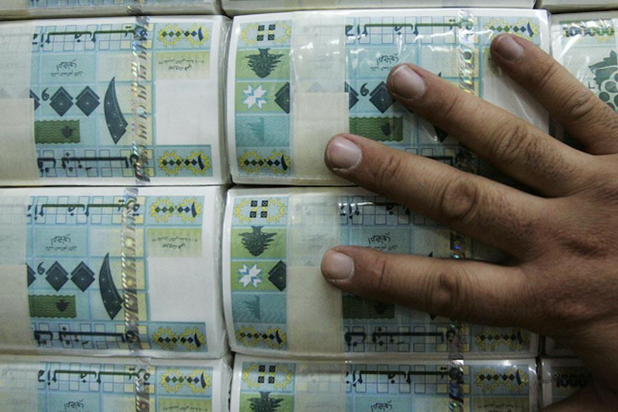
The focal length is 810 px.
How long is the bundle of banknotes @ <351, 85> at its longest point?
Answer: 0.158 m
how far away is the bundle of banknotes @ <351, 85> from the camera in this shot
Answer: 0.388 m
